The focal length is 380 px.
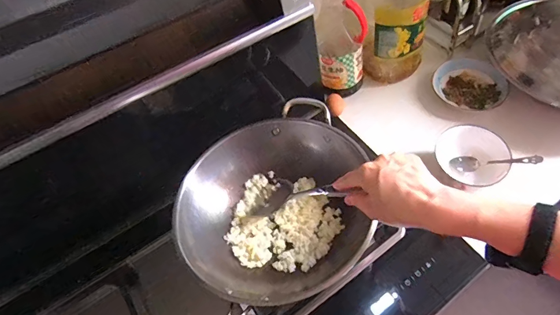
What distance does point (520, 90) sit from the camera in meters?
0.714

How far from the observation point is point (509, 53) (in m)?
0.774

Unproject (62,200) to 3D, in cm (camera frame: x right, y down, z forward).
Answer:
(-47.0, 9.2, 93.4)

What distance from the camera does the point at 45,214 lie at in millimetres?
923

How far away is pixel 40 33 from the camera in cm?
81.7

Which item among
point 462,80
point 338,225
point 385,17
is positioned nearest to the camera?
point 338,225

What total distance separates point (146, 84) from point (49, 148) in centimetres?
24.5

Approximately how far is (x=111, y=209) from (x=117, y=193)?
0.038 m

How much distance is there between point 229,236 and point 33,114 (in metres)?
0.510

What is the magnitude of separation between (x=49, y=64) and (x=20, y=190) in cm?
27.6

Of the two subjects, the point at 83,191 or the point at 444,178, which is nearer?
the point at 444,178

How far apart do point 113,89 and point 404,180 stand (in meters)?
0.740

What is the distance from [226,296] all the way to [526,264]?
15.44 inches

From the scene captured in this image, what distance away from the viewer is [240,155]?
2.481 feet

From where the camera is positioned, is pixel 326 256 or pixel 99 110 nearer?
pixel 326 256

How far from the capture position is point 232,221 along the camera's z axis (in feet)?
2.357

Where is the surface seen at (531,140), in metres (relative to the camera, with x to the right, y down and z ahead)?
(0.580, -0.037, 0.796)

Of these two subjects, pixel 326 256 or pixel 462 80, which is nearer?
pixel 326 256

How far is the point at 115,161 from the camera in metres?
0.955

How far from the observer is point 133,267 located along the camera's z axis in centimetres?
75.0

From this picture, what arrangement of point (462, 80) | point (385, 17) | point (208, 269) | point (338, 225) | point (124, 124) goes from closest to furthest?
point (208, 269) < point (338, 225) < point (385, 17) < point (462, 80) < point (124, 124)

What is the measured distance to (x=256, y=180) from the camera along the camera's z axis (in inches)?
29.71

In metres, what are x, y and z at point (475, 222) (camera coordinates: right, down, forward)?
(0.199, 0.066, 0.364)
